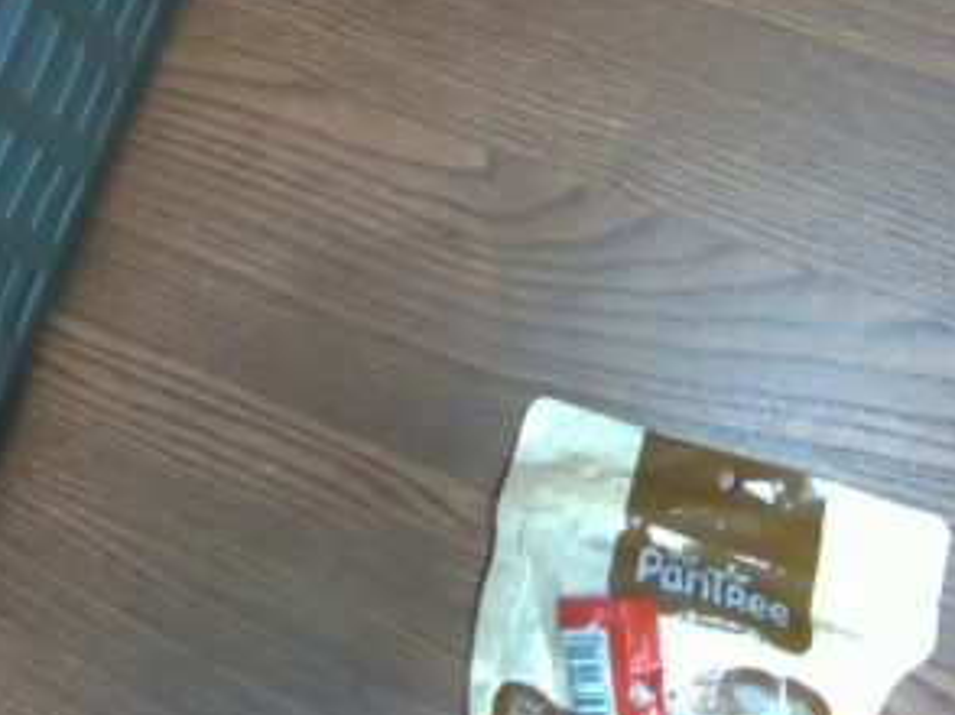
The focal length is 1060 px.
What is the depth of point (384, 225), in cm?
41.8
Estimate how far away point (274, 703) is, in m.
0.387
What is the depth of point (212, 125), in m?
0.430
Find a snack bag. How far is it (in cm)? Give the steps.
Pixel: (713, 586)
Opposite edges: (480, 604), (896, 681)
Span in the image = sqrt((896 - 480)^2 + (681 - 604)^2) = 423 px
Physical span: about 14.7 cm
Depth = focal length * physical span / span in the image = 1060 * 14.7 / 423 = 36.8 cm
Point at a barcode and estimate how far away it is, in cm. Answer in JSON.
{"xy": [589, 667], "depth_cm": 35.5}
